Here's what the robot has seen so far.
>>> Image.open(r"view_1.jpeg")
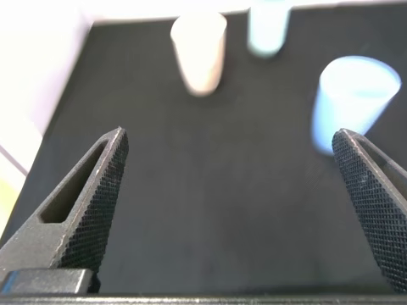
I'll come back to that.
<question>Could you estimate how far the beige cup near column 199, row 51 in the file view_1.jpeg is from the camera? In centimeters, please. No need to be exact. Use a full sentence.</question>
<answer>The depth at the beige cup near column 199, row 51 in the file view_1.jpeg is 39 cm.</answer>
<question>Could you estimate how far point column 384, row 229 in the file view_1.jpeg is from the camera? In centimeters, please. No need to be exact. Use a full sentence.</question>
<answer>The camera sees point column 384, row 229 in the file view_1.jpeg at a depth of 9 cm.</answer>
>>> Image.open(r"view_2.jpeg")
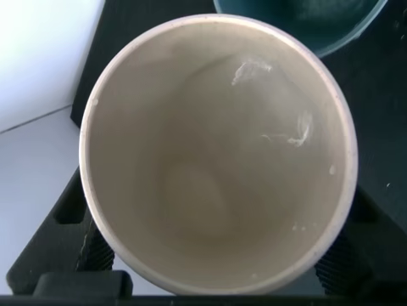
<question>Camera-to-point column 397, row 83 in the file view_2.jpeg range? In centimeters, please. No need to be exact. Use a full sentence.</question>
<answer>The camera sees point column 397, row 83 in the file view_2.jpeg at a depth of 19 cm.</answer>
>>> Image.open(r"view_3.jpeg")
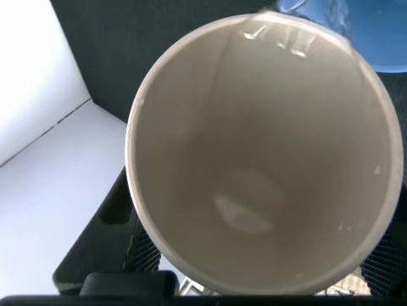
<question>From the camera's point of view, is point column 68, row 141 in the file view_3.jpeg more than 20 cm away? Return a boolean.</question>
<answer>true</answer>
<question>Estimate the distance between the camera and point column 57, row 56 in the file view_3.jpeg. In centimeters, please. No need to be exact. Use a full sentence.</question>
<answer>Looking through the camera, point column 57, row 56 in the file view_3.jpeg is about 50 cm away.</answer>
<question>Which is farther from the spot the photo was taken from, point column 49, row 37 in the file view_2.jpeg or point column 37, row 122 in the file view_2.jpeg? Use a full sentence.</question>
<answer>Of point column 49, row 37 in the file view_2.jpeg and point column 37, row 122 in the file view_2.jpeg, the more distant from the viewpoint is point column 37, row 122 in the file view_2.jpeg.</answer>
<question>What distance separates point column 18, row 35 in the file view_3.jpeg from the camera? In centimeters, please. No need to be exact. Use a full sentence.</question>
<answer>Looking through the camera, point column 18, row 35 in the file view_3.jpeg is about 43 cm away.</answer>
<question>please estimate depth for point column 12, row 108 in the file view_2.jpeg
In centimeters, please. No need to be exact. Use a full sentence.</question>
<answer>The depth at point column 12, row 108 in the file view_2.jpeg is 36 cm.</answer>
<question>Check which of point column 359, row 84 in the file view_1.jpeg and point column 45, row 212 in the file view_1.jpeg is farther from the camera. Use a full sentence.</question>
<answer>Of the pair point column 359, row 84 in the file view_1.jpeg and point column 45, row 212 in the file view_1.jpeg, the one farther out is point column 359, row 84 in the file view_1.jpeg.</answer>
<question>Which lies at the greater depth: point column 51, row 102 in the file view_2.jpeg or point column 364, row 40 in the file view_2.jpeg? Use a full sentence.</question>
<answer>Comparing point column 364, row 40 in the file view_2.jpeg and point column 51, row 102 in the file view_2.jpeg, the more distant object is point column 51, row 102 in the file view_2.jpeg.</answer>
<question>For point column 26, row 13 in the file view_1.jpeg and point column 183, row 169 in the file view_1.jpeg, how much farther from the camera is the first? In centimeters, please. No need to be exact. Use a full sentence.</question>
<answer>The depth gap between point column 183, row 169 in the file view_1.jpeg and the farther point column 26, row 13 in the file view_1.jpeg is 7 cm.</answer>
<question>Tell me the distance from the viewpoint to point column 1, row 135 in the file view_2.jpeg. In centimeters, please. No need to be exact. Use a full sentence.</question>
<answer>The range from the camera to point column 1, row 135 in the file view_2.jpeg is 38 cm.</answer>
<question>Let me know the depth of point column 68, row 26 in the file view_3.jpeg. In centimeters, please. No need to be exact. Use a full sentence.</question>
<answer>The distance between the lens and point column 68, row 26 in the file view_3.jpeg is 44 cm.</answer>
